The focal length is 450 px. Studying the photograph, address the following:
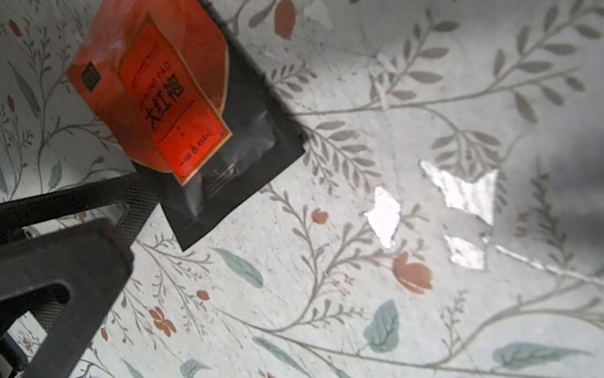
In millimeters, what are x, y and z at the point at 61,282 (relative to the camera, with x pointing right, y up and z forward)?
(-60, -21, 112)

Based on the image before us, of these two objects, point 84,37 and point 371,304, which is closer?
point 371,304

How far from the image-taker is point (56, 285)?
0.114 m

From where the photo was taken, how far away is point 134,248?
23.1cm

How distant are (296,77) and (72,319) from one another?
0.283ft

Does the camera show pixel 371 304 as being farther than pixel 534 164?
Yes

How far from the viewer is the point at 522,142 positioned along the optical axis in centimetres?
11.1

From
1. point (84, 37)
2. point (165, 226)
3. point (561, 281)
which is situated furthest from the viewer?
point (165, 226)

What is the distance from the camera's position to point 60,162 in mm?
237

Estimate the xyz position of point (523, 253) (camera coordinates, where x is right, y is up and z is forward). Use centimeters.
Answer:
(5.6, -1.5, 12.3)

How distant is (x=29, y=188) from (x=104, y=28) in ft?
0.491

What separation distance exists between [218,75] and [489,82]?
0.083 meters

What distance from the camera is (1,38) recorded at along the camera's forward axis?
21.8 centimetres

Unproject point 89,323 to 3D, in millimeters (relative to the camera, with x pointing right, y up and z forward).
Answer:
(-54, -31, 114)

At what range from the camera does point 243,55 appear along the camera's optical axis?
0.143m

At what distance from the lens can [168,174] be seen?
18.3cm

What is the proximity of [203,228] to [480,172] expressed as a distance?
0.370 feet

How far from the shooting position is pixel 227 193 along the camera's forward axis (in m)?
0.171

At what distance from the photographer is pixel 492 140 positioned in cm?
11.4

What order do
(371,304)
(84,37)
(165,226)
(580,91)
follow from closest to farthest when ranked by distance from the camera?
(580,91) < (371,304) < (84,37) < (165,226)

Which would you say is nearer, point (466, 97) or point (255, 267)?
point (466, 97)

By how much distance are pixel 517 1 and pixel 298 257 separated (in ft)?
0.342

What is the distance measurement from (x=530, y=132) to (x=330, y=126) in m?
0.053
